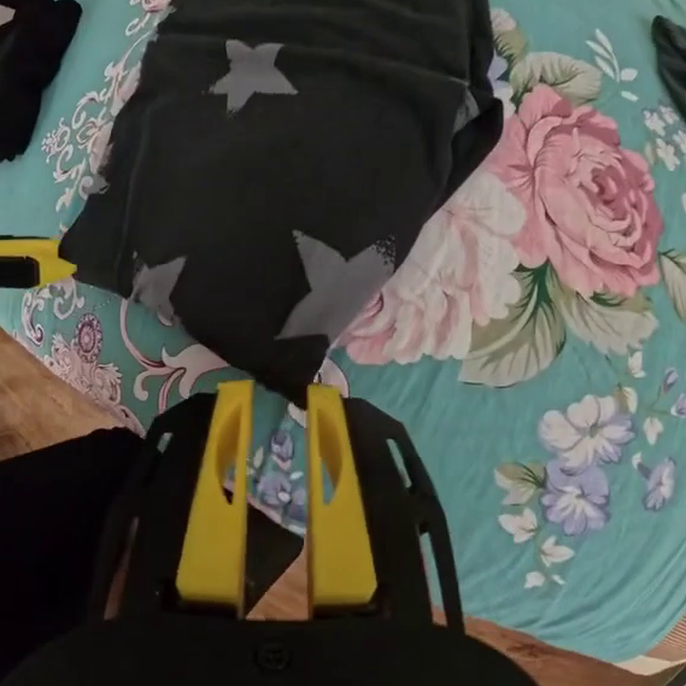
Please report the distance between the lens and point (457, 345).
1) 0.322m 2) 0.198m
2)

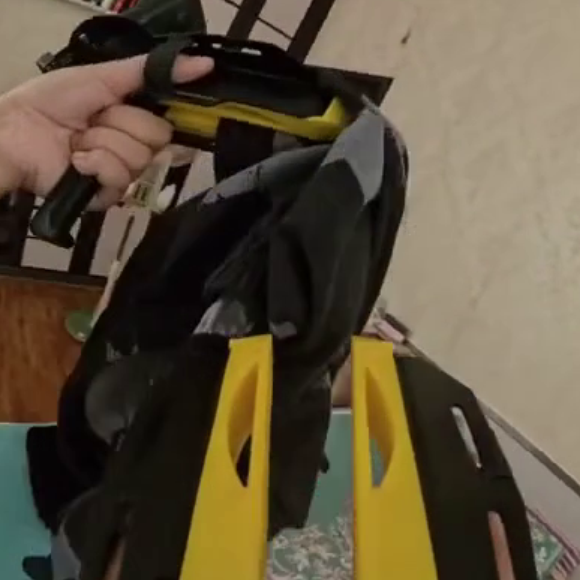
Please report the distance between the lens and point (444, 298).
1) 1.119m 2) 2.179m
2)

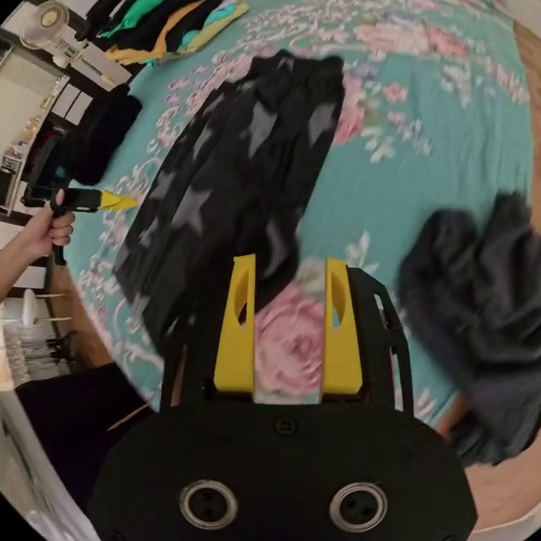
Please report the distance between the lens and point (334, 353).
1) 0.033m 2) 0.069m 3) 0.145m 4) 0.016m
2)

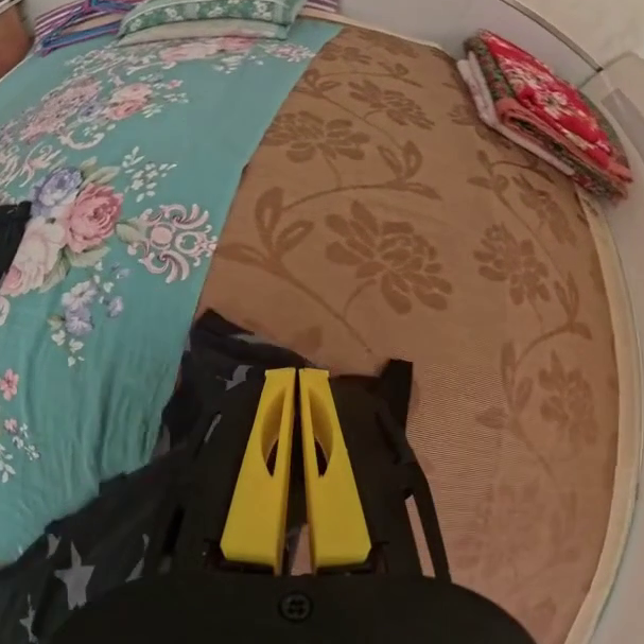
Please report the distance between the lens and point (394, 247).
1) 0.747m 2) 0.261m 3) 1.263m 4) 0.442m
4)

